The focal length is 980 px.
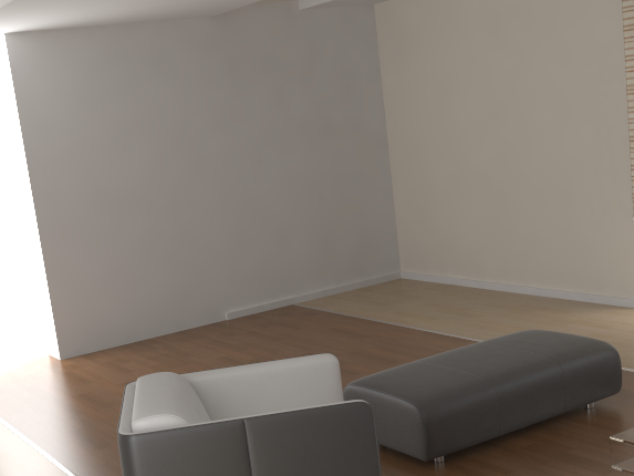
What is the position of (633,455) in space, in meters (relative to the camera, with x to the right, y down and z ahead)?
(1.20, 0.83, 3.76)

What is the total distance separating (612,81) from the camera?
701 cm

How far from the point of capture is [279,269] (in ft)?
28.3

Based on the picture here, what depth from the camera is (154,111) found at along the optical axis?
7.91 meters

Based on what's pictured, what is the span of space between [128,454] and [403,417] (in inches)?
61.9

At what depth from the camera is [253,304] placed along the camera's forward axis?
8.50 meters

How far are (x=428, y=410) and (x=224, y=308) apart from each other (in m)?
4.14

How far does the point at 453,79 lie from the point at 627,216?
201 centimetres

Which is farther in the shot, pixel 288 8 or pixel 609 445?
pixel 288 8

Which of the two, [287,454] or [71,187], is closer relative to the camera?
[287,454]

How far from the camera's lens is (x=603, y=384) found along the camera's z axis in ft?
16.4

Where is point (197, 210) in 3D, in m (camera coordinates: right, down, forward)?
(-1.00, -0.23, 8.17)

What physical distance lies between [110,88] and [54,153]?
0.69 meters

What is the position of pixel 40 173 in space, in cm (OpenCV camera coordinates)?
(-211, -50, 742)

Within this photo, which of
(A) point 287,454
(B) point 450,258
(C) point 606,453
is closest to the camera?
(A) point 287,454

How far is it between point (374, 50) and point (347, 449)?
20.2 ft

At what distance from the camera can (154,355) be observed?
24.1 feet

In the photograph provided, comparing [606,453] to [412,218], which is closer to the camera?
[606,453]

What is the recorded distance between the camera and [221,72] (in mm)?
8240

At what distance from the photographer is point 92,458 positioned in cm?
514

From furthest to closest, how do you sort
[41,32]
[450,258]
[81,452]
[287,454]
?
[450,258] > [41,32] > [81,452] > [287,454]

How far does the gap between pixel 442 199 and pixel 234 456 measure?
559cm

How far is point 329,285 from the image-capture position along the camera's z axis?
8.93 m
